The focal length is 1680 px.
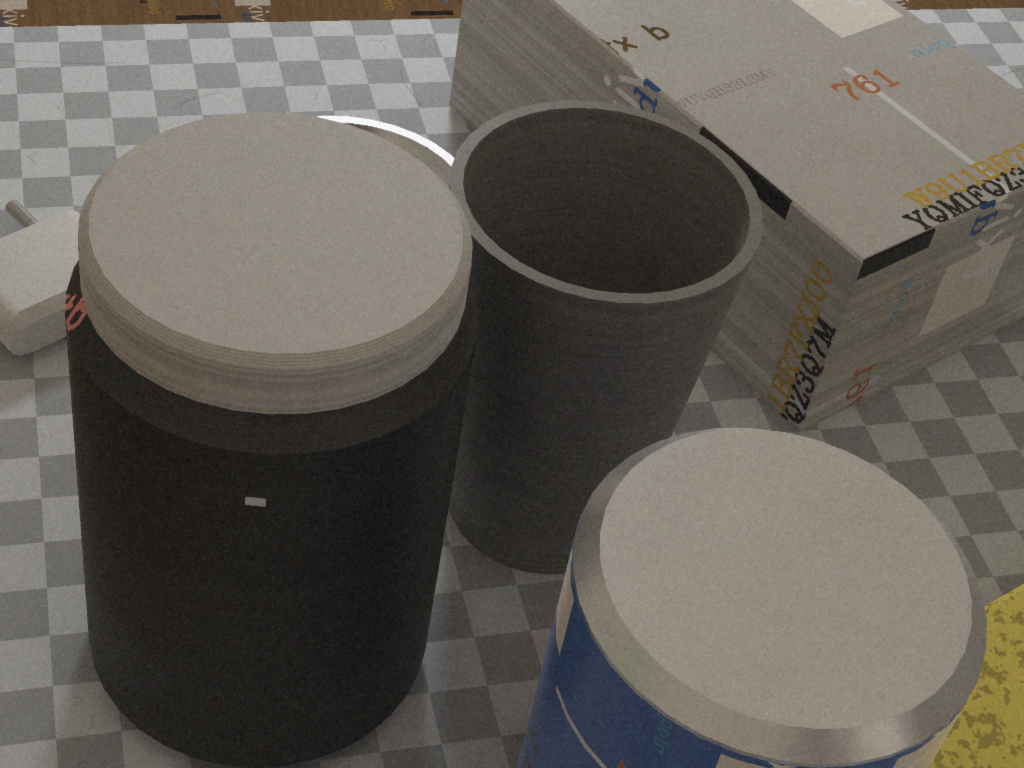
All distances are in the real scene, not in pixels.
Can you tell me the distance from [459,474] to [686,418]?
0.084m

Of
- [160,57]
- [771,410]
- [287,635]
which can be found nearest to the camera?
[287,635]

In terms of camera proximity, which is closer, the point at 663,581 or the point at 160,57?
the point at 663,581

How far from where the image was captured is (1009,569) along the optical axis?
44.8 centimetres

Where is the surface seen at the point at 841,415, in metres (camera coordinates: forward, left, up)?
(0.481, -0.094, -0.009)

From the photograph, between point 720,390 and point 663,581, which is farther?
point 720,390

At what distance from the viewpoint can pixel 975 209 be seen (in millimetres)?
450

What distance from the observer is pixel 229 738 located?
1.185ft

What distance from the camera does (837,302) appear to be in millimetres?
441

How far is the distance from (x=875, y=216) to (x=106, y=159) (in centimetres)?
23.5

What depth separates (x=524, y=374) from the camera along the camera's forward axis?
1.213ft

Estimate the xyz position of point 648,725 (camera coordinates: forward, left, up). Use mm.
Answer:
(278, -23, -56)

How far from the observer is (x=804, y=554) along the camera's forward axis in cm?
29.6

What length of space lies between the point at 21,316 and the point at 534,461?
0.490ft

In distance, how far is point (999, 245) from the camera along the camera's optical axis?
1.557 ft

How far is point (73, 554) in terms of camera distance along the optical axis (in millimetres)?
411

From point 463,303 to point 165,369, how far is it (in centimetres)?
5.7
